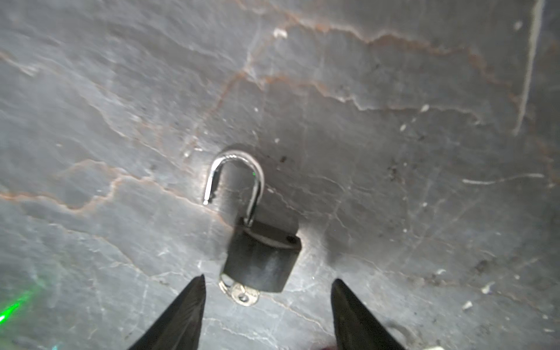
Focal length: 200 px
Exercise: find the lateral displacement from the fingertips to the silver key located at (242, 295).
left by 1.4 centimetres

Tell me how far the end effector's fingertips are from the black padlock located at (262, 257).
1.6 centimetres

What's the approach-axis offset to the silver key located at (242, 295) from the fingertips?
1.2 centimetres

